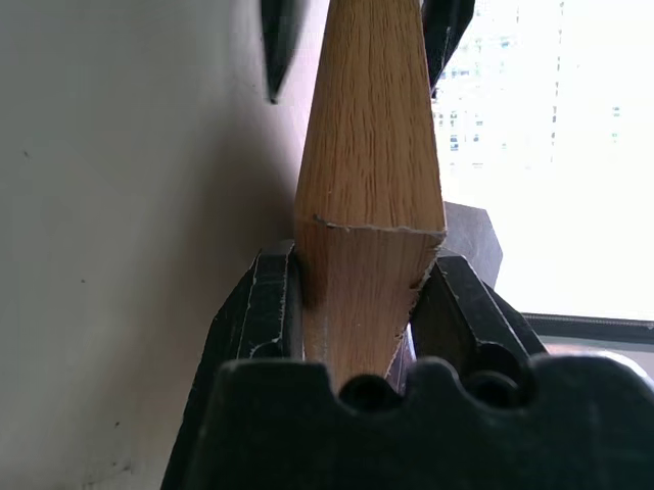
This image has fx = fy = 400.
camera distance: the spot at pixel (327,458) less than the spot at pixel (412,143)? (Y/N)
Y

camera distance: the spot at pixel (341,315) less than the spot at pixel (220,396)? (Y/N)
N

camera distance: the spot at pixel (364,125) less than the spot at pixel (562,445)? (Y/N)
N

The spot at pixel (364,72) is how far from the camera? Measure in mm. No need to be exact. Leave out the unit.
96

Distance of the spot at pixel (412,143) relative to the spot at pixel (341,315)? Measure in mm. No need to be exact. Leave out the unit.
43

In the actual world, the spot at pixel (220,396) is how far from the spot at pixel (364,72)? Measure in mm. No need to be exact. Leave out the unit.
77

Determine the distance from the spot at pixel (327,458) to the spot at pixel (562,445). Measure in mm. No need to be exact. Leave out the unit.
28

